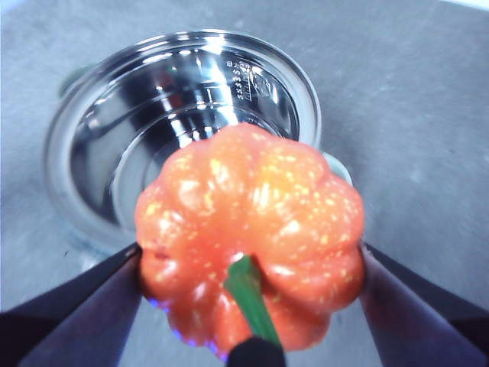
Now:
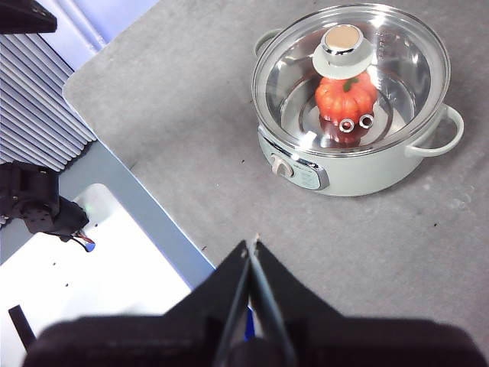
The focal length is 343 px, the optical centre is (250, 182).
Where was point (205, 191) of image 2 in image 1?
hidden
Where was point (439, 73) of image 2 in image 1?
[308, 111]
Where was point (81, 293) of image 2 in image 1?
out of view
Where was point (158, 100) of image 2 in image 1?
out of view
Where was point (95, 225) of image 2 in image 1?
out of view
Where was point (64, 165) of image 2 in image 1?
out of view
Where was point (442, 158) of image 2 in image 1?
hidden
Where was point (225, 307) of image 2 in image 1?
on the gripper
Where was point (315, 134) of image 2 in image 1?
hidden
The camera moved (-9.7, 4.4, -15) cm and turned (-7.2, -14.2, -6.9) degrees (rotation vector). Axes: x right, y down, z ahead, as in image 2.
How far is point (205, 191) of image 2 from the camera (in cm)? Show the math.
In image 1: hidden, so can't triangulate
Depth by eye ≈ 57.7 cm
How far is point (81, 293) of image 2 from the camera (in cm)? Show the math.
In image 1: out of view, so can't triangulate
Depth by eye ≈ 54.5 cm
